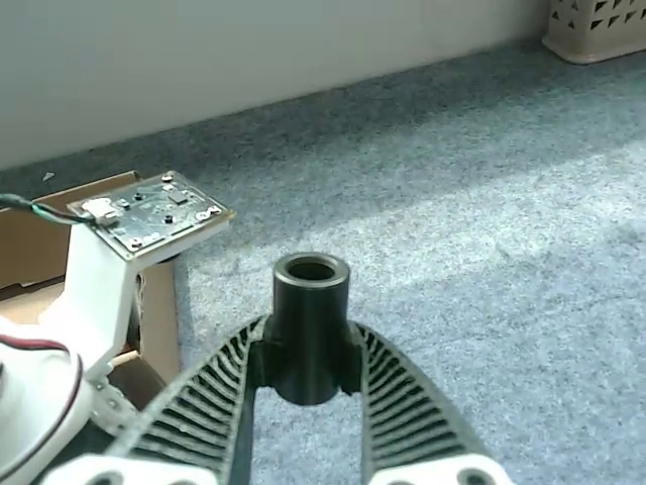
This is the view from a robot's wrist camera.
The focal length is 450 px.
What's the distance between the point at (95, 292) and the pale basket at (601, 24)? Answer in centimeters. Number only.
44.9
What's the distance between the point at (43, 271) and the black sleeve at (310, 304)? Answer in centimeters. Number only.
28.0
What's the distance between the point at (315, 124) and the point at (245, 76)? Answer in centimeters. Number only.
8.5
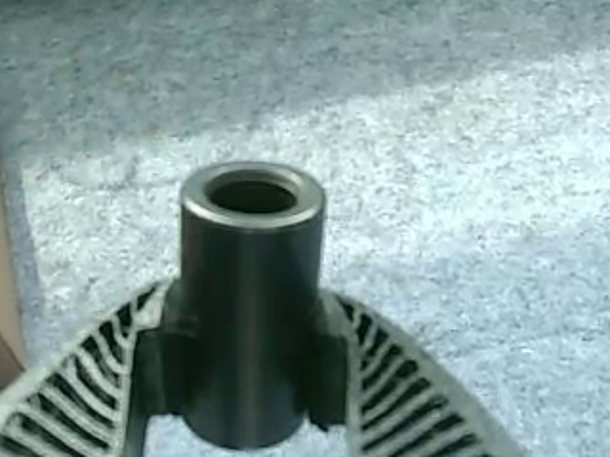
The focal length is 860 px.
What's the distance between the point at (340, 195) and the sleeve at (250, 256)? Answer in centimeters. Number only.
17.9
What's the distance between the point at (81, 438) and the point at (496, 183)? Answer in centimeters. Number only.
21.1
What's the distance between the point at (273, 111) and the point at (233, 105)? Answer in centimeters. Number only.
1.6
